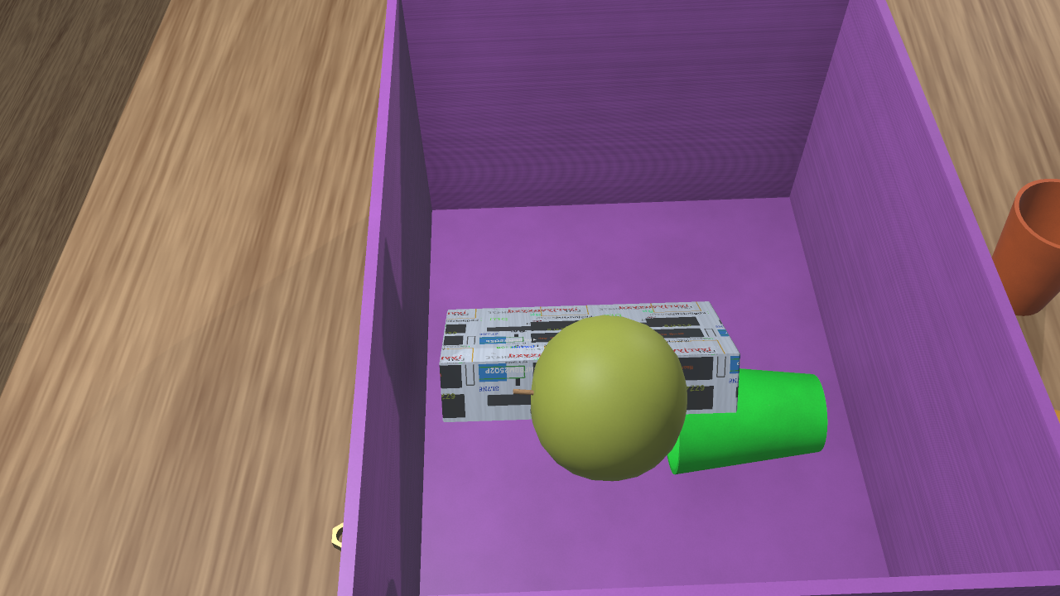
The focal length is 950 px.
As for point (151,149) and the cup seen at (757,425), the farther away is point (151,149).
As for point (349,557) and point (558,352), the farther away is point (558,352).
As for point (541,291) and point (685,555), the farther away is point (541,291).
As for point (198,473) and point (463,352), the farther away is point (198,473).
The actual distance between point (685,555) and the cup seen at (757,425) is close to 9.4 cm.
